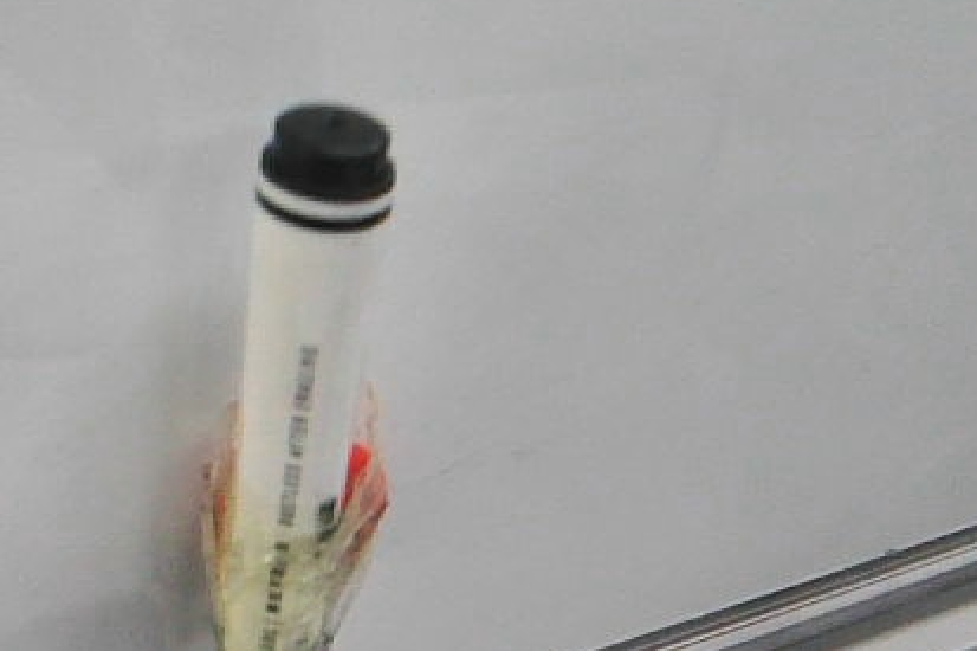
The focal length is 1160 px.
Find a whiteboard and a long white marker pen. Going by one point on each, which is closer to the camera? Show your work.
Whiteboard: pixel (725, 334), depth: about 20.6 cm
Long white marker pen: pixel (325, 164), depth: about 12.7 cm
Depths: 12.7 < 20.6
Answer: long white marker pen
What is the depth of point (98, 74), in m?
0.133
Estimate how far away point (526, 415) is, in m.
0.199
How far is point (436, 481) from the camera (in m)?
0.201
